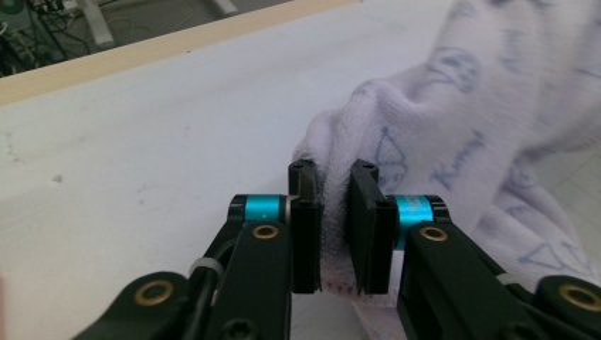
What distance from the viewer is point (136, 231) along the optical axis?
0.17 m

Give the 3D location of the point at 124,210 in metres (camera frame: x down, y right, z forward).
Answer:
(0.024, -0.103, 0.179)

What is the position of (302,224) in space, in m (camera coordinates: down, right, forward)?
(0.014, 0.000, 0.078)

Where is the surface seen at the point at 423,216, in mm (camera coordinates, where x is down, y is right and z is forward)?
(12, 31, 79)

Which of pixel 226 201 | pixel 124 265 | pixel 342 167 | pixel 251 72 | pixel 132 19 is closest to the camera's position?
pixel 342 167

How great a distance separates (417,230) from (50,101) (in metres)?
0.28

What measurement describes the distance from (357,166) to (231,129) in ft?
0.46

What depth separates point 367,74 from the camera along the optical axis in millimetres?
264

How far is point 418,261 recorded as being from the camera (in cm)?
6.5

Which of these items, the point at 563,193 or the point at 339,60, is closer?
the point at 563,193

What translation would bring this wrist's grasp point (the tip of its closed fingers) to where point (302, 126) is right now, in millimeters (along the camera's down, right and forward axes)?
(-39, -8, 111)

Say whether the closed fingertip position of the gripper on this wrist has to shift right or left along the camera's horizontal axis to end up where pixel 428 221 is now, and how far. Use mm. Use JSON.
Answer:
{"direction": "right", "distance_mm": 22}

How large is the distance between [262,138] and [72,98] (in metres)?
0.15

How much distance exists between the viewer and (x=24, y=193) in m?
0.18

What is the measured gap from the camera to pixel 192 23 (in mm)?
1520

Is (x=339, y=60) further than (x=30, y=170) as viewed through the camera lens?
Yes

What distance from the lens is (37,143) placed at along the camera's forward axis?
8.14 inches

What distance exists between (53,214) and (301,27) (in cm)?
25.7

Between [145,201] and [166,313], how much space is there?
150 mm

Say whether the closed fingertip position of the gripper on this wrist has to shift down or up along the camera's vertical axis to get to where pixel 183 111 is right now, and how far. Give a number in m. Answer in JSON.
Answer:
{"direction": "up", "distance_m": 0.051}

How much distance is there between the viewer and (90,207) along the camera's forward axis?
0.587ft

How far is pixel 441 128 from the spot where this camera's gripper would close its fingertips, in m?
0.06

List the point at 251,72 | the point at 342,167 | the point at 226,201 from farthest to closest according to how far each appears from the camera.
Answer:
the point at 251,72, the point at 226,201, the point at 342,167

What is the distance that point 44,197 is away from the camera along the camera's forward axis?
182mm

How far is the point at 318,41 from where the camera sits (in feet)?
0.96

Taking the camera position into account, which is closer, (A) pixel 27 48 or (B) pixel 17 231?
(B) pixel 17 231

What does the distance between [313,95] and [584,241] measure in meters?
0.20
